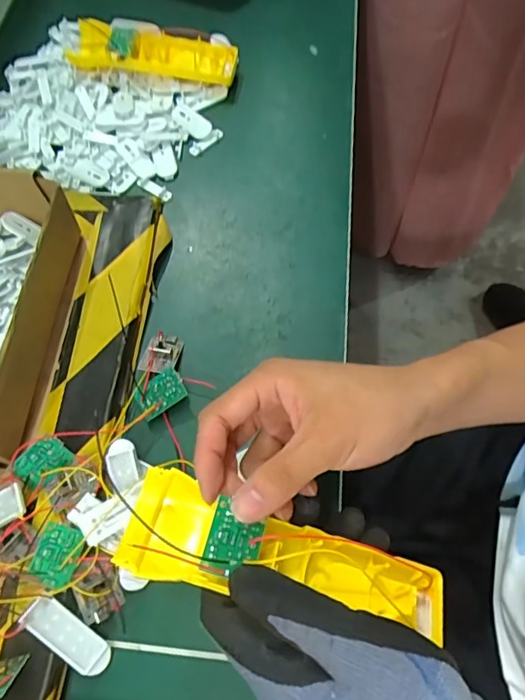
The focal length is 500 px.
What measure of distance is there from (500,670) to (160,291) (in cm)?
37.8

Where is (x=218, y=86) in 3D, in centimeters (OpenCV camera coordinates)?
(-4.2, -25.4, 48.8)

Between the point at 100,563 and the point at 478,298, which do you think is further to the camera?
the point at 478,298

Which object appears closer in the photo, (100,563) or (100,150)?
(100,563)

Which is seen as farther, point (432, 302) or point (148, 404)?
point (432, 302)

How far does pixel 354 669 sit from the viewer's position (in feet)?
0.665

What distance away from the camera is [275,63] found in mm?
513

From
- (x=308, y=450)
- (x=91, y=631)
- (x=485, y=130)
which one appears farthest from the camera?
(x=485, y=130)

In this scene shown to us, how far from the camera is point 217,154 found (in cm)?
46.5

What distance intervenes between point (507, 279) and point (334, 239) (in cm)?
100.7

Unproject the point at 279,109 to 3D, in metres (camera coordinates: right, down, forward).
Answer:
(0.017, -0.230, 0.484)

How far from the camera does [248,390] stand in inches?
10.61

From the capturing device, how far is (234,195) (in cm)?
44.5

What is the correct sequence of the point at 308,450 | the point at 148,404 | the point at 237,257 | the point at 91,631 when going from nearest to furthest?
1. the point at 308,450
2. the point at 91,631
3. the point at 148,404
4. the point at 237,257

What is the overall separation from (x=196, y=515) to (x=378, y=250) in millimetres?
986

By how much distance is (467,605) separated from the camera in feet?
1.277

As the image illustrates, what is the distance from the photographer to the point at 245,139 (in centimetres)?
46.8

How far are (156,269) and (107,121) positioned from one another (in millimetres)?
165

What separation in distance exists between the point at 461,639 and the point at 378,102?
760mm

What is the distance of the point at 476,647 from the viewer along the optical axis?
370 millimetres

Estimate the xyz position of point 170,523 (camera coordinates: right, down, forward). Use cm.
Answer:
(-4.6, 8.7, 25.3)

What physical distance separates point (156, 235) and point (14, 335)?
0.149 meters

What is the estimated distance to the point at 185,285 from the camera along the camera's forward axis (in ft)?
1.349
